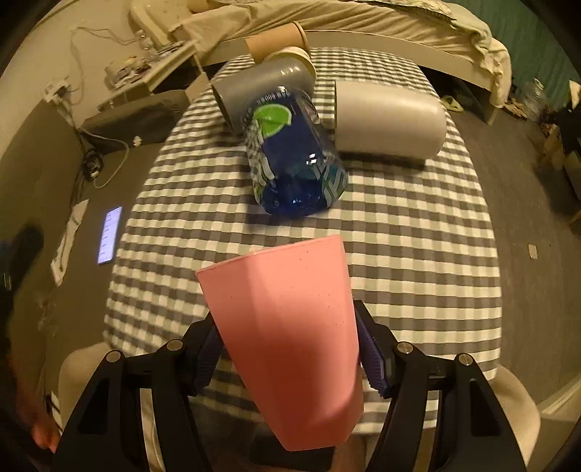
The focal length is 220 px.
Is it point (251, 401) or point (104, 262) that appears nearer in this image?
point (251, 401)

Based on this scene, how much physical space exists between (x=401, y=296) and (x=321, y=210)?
95 mm

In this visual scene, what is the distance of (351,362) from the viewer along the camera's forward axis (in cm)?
8.4

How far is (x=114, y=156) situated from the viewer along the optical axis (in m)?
0.610

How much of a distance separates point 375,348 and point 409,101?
0.185 metres

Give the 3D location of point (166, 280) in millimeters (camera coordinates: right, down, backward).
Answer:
(-112, 32, -178)

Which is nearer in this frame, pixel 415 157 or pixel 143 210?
pixel 415 157

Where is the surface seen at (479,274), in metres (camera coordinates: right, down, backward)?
(0.167, 0.027, -0.143)

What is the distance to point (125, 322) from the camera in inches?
6.56

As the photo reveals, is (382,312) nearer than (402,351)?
No

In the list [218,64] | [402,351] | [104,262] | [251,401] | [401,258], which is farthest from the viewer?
[218,64]

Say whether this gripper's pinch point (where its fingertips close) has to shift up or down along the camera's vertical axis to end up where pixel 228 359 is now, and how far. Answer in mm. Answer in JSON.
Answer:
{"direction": "down", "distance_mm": 50}

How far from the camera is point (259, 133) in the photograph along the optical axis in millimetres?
146

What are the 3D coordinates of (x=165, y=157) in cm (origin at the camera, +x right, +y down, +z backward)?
(-16.0, -11.1, -24.0)

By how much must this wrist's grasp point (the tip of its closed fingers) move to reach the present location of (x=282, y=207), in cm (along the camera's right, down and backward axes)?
(-0.7, -6.3, -3.4)

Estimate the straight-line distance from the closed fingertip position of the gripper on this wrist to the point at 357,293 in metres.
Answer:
0.055

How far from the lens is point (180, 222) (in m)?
0.198

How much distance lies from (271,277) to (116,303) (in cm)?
20.5

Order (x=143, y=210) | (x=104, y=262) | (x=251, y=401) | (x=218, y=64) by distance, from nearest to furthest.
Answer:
(x=251, y=401)
(x=143, y=210)
(x=104, y=262)
(x=218, y=64)

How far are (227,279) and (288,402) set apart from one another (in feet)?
0.203

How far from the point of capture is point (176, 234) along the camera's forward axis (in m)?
0.194

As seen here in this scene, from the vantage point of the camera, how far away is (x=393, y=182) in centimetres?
18.7

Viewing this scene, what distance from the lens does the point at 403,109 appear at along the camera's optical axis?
14.2 centimetres

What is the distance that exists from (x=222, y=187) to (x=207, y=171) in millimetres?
32

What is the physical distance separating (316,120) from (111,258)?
564mm

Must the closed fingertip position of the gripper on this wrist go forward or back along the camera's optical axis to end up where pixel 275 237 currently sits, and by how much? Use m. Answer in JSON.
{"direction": "forward", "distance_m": 0.051}

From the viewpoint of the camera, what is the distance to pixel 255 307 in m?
0.078
